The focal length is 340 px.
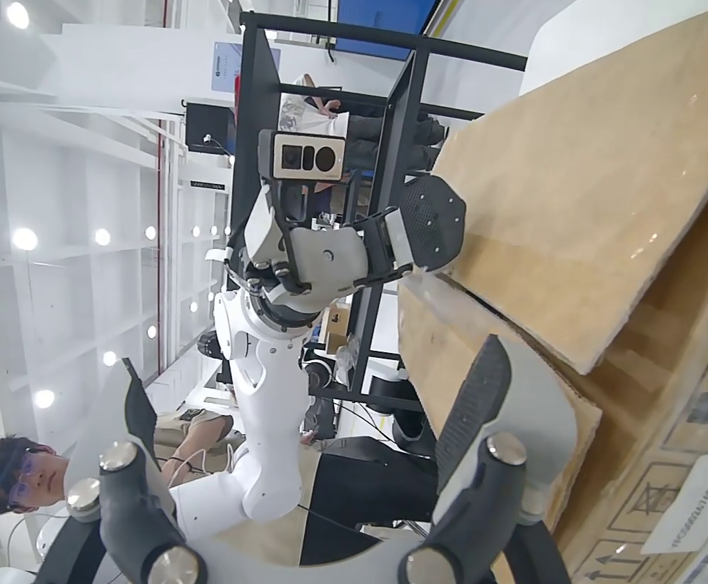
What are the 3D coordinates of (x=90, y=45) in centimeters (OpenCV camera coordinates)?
(-247.6, -235.3, 301.1)

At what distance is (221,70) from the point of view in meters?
3.287

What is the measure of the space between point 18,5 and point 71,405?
4469 mm

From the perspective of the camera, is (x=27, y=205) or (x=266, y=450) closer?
(x=266, y=450)

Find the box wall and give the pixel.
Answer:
(694, 376)

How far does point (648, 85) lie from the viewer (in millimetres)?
121

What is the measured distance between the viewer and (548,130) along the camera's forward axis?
0.179 metres

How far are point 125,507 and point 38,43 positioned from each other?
15.522 feet

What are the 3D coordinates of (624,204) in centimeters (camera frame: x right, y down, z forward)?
(8.6, -2.8, 11.7)

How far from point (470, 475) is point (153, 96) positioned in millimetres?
4274

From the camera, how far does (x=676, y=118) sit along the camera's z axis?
0.106m

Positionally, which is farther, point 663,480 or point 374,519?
point 374,519

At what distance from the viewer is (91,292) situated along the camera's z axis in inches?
169.94

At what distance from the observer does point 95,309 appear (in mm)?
4379

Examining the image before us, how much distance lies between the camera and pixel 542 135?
18.4cm

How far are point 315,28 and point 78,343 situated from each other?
5191 mm

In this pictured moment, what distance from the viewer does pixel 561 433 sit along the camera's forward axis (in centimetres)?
7.7

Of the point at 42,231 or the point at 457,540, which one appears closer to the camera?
the point at 457,540
